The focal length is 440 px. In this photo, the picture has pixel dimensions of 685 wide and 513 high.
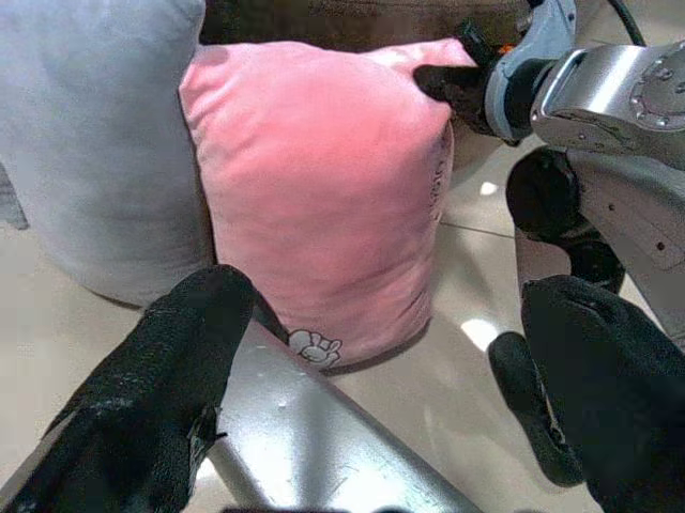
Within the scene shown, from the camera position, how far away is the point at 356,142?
0.365m

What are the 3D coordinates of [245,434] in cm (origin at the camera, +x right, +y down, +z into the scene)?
(-4.4, 7.8, 18.9)

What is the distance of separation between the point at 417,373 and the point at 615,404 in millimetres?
573

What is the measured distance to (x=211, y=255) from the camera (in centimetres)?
51.8

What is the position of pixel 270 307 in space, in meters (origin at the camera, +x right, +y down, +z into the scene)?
(-0.084, 0.056, 0.477)

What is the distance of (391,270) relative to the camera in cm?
47.5

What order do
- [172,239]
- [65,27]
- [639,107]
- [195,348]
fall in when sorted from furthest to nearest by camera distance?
1. [172,239]
2. [65,27]
3. [639,107]
4. [195,348]

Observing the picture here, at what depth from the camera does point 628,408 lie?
6.7 cm

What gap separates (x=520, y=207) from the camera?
427mm

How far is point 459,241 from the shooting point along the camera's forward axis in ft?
2.414

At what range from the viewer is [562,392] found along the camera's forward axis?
8.6 centimetres

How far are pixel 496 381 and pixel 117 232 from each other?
0.539m

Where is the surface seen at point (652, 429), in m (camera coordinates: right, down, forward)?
(0.044, 0.025, 0.062)

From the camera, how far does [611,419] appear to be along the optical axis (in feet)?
0.232

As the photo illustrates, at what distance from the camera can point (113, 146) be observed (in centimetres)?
35.2

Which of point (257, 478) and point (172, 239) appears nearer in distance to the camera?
point (257, 478)

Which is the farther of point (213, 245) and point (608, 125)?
point (213, 245)

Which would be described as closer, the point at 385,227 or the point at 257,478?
the point at 257,478

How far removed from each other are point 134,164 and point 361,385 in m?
0.397

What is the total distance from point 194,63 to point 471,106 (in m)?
0.220

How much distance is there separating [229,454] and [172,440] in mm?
137

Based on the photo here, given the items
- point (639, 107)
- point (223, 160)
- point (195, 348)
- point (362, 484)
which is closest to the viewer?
point (195, 348)

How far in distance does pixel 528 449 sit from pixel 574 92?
1.691 feet
